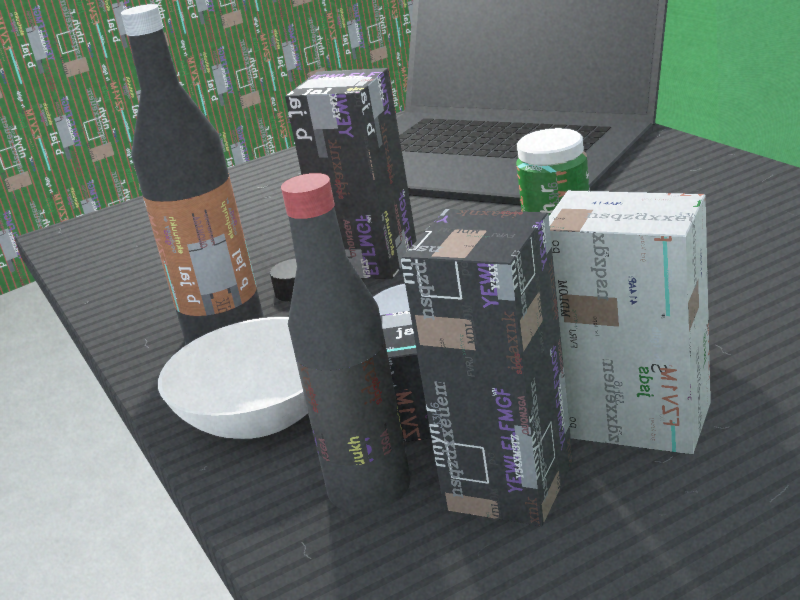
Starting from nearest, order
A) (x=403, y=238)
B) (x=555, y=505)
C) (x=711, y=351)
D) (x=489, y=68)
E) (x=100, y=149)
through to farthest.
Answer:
(x=555, y=505) < (x=711, y=351) < (x=403, y=238) < (x=489, y=68) < (x=100, y=149)

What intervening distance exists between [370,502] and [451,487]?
6.0cm

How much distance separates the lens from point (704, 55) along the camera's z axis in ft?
8.308

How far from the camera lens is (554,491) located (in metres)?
0.707

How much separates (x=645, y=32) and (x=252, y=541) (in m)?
0.828

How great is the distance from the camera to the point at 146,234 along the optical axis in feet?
4.069

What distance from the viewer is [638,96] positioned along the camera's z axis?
1.279m

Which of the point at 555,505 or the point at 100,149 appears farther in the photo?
the point at 100,149

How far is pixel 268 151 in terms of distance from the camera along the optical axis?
3.910 m

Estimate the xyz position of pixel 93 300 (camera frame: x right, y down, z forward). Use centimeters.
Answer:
(-31.6, 0.1, 110.2)

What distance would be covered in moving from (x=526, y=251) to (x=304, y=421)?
0.956 ft

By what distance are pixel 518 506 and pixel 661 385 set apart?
12.6 centimetres

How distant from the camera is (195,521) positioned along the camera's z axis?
752mm

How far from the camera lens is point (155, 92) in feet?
2.855

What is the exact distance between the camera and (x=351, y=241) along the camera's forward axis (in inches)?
40.62

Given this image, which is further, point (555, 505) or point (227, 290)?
point (227, 290)

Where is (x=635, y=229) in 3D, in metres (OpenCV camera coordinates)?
(0.148, -0.044, 0.671)
